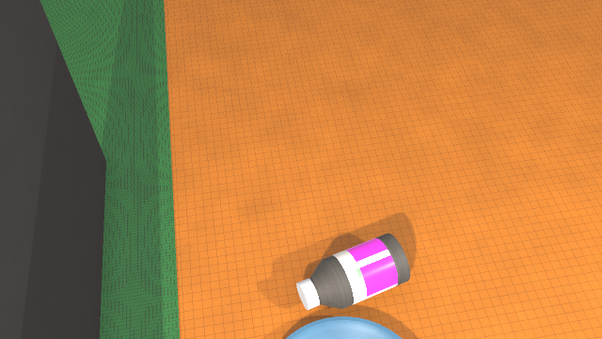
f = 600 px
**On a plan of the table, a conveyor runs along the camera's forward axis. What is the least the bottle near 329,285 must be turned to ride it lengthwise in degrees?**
67 deg

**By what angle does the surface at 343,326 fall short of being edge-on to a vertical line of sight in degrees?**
52 deg

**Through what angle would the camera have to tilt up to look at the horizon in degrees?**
52 deg

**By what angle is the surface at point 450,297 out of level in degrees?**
0 deg

